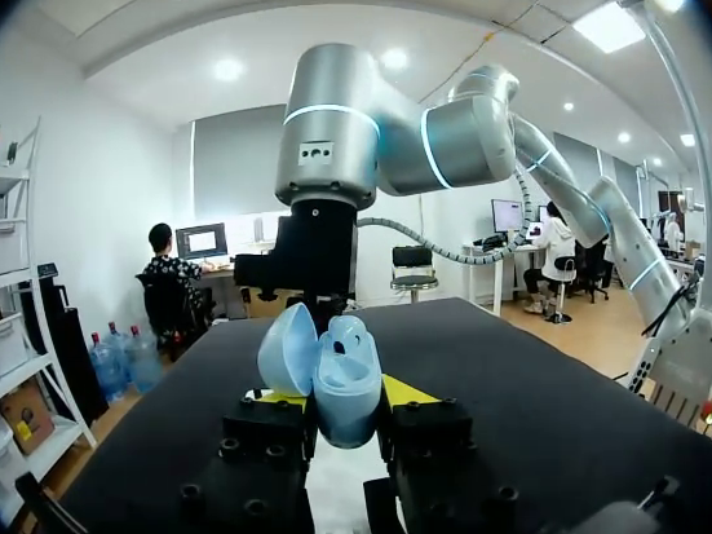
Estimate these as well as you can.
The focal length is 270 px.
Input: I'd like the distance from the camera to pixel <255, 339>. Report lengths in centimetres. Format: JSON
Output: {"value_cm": 53.5}
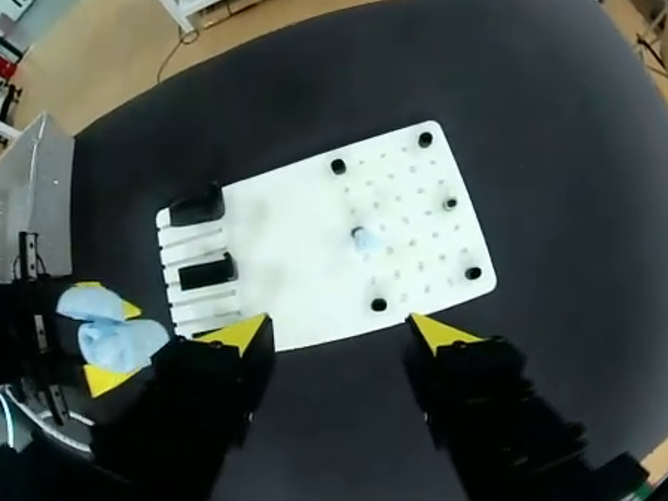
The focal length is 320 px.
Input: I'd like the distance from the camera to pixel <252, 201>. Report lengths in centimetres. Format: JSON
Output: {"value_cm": 27.8}
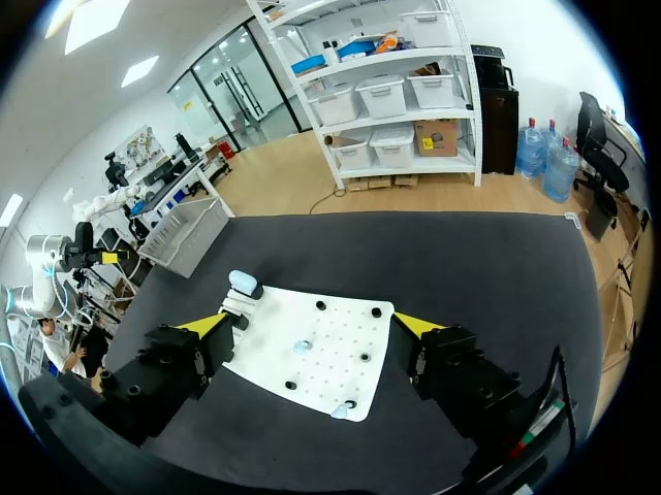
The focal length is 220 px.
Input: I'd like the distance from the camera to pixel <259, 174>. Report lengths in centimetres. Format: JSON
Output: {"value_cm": 279.8}
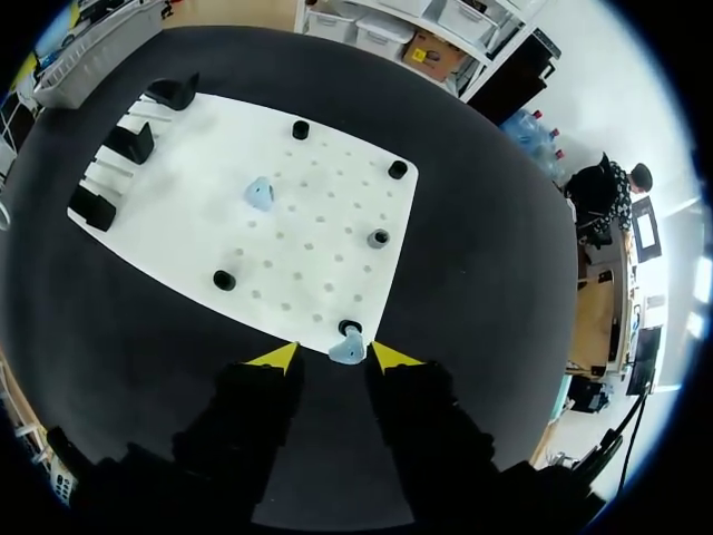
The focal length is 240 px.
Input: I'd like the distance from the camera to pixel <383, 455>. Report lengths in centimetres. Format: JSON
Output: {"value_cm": 13.5}
